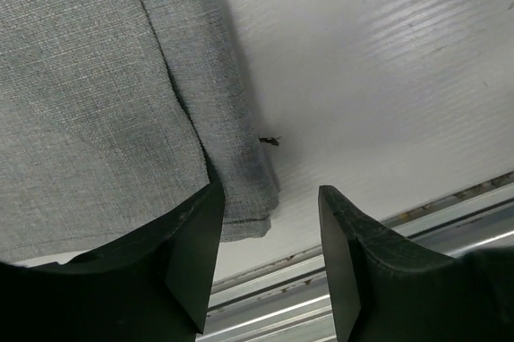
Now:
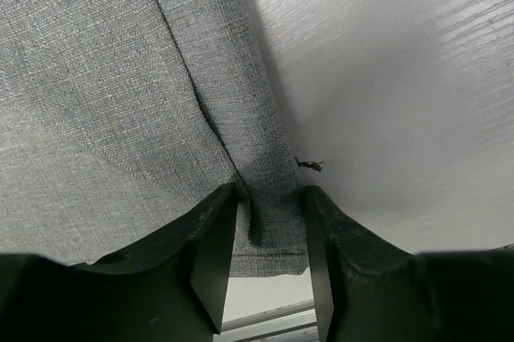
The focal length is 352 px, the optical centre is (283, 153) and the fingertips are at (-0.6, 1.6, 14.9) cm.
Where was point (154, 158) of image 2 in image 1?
[127, 135]
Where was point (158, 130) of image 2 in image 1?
[132, 109]
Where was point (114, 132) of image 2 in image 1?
[88, 111]
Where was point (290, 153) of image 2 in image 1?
[254, 128]
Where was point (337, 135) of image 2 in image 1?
[292, 114]
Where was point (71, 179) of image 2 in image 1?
[35, 159]
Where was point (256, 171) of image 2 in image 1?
[225, 145]
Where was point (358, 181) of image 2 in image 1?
[309, 153]
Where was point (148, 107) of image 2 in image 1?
[122, 88]
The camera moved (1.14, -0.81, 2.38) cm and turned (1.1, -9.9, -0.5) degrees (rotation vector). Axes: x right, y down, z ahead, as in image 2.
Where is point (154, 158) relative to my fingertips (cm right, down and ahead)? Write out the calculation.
Same point in image 1: (127, 135)
Lens distortion: small
Corrected for the turn = (127, 135) rotated by (-1.1, 9.9, 0.5) degrees = (195, 142)
Disparity in x = 195 - 154 = 41 px
Pixels from centre = 195 - 283 = -88 px
Depth = (focal length * move right - pixels from centre * move ahead) / disparity = (352 * 1.14 - (-88) * 2.38) / 41 = (401.28 - (-209.44)) / 41 = 610.72 / 41 = 14.9 cm
Right of the camera = (x - centre x) * depth / focal length = (154 - 283) * 14.9 / 352 = -5.5 cm
Down from the camera = (y - centre y) * depth / focal length = (158 - 153) * 14.9 / 352 = 0.2 cm
From the fingertips = (right, down, depth) - fingertips = (-5.5, 0.2, 14.9) - (-0.6, 1.6, 14.9) = (-4.9, -1.4, 0.0) cm
Between the fingers? maybe
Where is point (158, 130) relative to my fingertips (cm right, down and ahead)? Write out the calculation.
Same point in image 1: (132, 109)
Lens distortion: small
Corrected for the turn = (132, 109) rotated by (-1.1, 9.9, 0.5) degrees = (200, 117)
Disparity in x = 200 - 158 = 42 px
Pixels from centre = 200 - 283 = -83 px
Depth = (focal length * move right - pixels from centre * move ahead) / disparity = (352 * 1.14 - (-83) * 2.38) / 42 = (401.28 - (-197.54)) / 42 = 598.82 / 42 = 14.3 cm
Right of the camera = (x - centre x) * depth / focal length = (158 - 283) * 14.3 / 352 = -5.1 cm
Down from the camera = (y - centre y) * depth / focal length = (130 - 153) * 14.3 / 352 = -0.9 cm
From the fingertips = (right, down, depth) - fingertips = (-5.1, -0.9, 14.3) - (-0.6, 1.6, 14.9) = (-4.5, -2.5, -0.6) cm
Between the fingers? no
